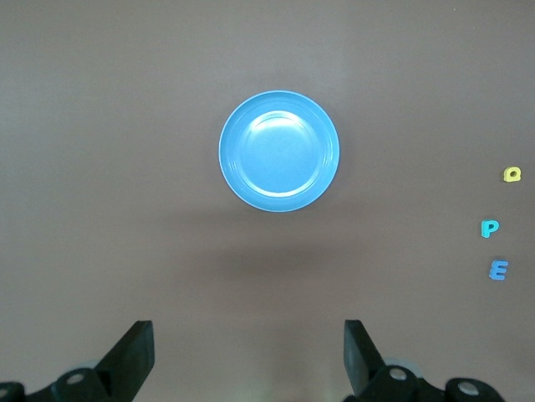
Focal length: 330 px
### How wide must the gripper open to fit around the blue plate?
1: 41.3 centimetres
2: 28.4 centimetres
3: 59.9 centimetres
4: 19.5 centimetres
4

### What's the z-distance of the blue plate from the camera?
1: 90.6 centimetres
2: 19.5 centimetres
3: 54.3 centimetres
4: 32.5 centimetres
3

